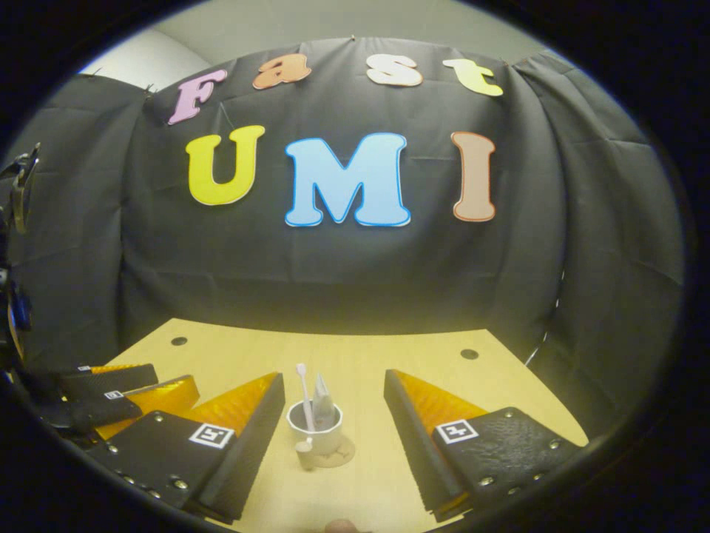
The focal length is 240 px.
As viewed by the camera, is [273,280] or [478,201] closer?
[478,201]

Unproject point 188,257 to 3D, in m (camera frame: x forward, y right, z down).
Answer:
(0.695, -0.588, -0.039)

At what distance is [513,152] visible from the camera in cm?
57.9

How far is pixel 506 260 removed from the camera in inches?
25.56

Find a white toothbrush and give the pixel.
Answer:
(304, 389)

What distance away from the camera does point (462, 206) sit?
61.9 cm

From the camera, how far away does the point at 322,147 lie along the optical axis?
63.1 cm

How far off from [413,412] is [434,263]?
621mm

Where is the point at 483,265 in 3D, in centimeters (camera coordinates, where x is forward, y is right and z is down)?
(66.4, 39.9, -0.6)

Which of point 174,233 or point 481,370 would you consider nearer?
point 481,370

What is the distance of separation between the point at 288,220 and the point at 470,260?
0.56m

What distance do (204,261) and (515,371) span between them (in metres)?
1.05

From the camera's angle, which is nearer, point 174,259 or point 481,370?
point 481,370

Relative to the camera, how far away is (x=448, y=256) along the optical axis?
2.171ft

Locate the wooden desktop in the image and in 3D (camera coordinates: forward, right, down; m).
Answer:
(376, 355), at (0.612, 0.062, 0.276)

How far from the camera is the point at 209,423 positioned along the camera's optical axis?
0.223 feet

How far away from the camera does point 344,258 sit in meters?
0.69

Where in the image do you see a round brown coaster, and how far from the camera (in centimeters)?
(342,453), 28.3 centimeters

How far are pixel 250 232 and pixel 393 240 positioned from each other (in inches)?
17.37

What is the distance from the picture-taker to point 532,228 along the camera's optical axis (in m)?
0.61
